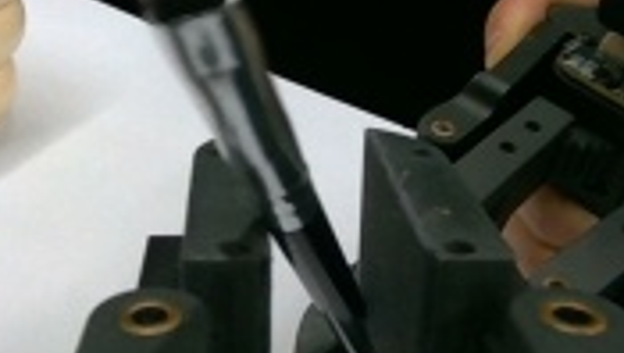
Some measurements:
Query: Tell me the distance from the viewpoint to pixel x=597, y=254.
Result: Looks like 5.9 inches.
Query: Tell me the distance from the viewpoint to pixel x=58, y=254.
Result: Looks like 12.4 inches.
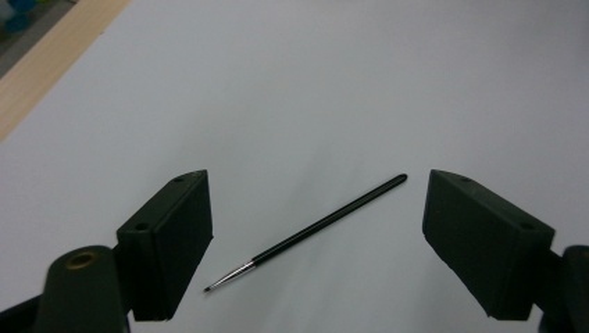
Query: Tell me the distance from the viewpoint to the paintbrush near x=316, y=225.
Result: Looks like 7.8 inches.
Query: Tell me the distance from the viewpoint to pixel x=517, y=132.
Result: Looks like 8.1 inches.
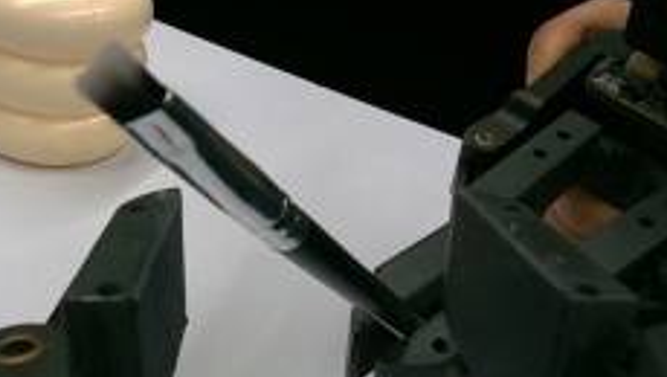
Query: Tell me the distance from the viewpoint to pixel x=21, y=88.
Result: Looks like 12.2 inches.
Query: Tell me the distance from the viewpoint to pixel x=163, y=239.
Result: Looks like 3.5 inches.
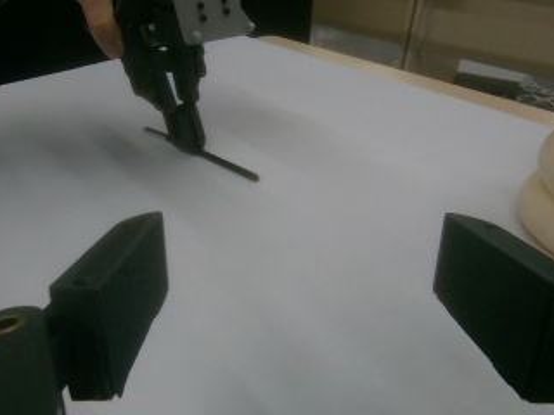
Query: Tell me the distance from the viewpoint to the rod near x=232, y=166.
Result: Looks like 12.6 inches.
Query: Tell me the distance from the viewpoint to pixel x=154, y=116.
Result: Looks like 15.8 inches.
